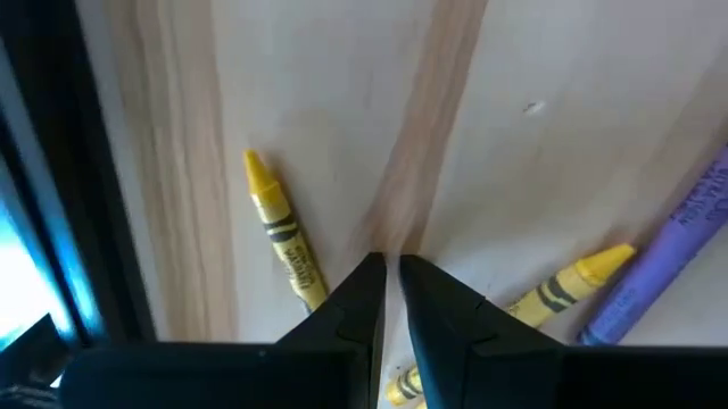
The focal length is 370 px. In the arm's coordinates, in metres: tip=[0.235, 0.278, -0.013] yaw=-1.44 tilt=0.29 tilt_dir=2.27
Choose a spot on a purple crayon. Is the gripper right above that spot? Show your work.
Purple crayon: pixel (698, 217)
Where the gripper would land: (400, 271)
Error right in the picture ~ 0.063 m
Error up in the picture ~ 0.031 m
Picture right, in the arm's axes = (cos(yaw), sin(yaw)) = (cos(-1.44), sin(-1.44)) = (0.130, -0.991)
Picture up, in the arm's axes = (-sin(yaw), cos(yaw)) = (0.991, 0.130)
Move = error right * picture right + error up * picture up = 0.063 * (0.130, -0.991) + 0.031 * (0.991, 0.130) = (0.039, -0.058) m
Goal = tip + move = (0.235, 0.278) + (0.039, -0.058) = (0.274, 0.220) m
Length of the move = sqrt(0.039**2 + (-0.058)**2) = 0.070 m
Lined up (within 0.02 m)? 0.070 >= 0.02, so no
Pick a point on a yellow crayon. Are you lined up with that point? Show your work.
Yellow crayon: pixel (266, 192)
Where the gripper would land: (400, 271)
Error right in the picture ~ -0.035 m
Error up in the picture ~ 0.027 m
Picture right, in the arm's axes = (cos(yaw), sin(yaw)) = (cos(-1.44), sin(-1.44)) = (0.130, -0.991)
Picture up, in the arm's axes = (-sin(yaw), cos(yaw)) = (0.991, 0.130)
Move = error right * picture right + error up * picture up = -0.035 * (0.130, -0.991) + 0.027 * (0.991, 0.130) = (0.022, 0.038) m
Goal = tip + move = (0.235, 0.278) + (0.022, 0.038) = (0.257, 0.316) m
Length of the move = sqrt(0.022**2 + 0.038**2) = 0.044 m
Lined up (within 0.02 m)? 0.044 >= 0.02, so no
